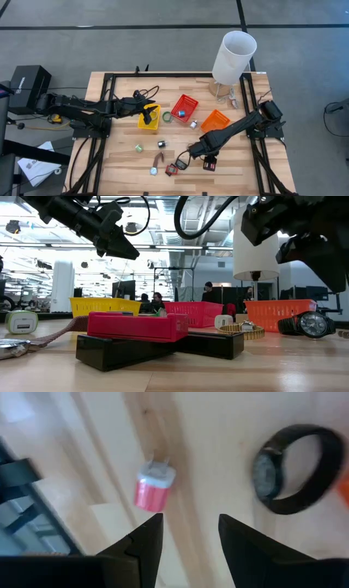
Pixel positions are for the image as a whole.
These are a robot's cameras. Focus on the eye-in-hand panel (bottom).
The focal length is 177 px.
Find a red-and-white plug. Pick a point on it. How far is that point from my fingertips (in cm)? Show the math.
Where the fingertips would meet: at (191, 520), depth ≈ 10.9 cm
Red-and-white plug: at (154, 487), depth ≈ 14.2 cm
Ahead = object depth - fingertip depth = 14.2 - 10.9 = 3.3 cm
Right of the fingertips ≈ -2.7 cm
Down from the fingertips ≈ -2.1 cm
Total distance = sqrt(ahead^2 + right^2 + down^2) = sqrt(3.3^2 + (-2.7)^2 + (-2.1)^2) = 4.8 cm
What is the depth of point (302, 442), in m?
0.132
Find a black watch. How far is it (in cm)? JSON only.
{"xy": [294, 468], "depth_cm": 14.3}
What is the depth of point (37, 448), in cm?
17.6
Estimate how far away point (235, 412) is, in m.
0.129
